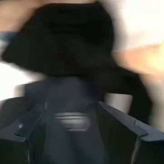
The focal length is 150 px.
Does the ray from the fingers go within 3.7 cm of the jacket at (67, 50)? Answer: yes
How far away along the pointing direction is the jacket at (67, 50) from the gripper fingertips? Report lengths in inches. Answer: 7.4 in from the fingertips.
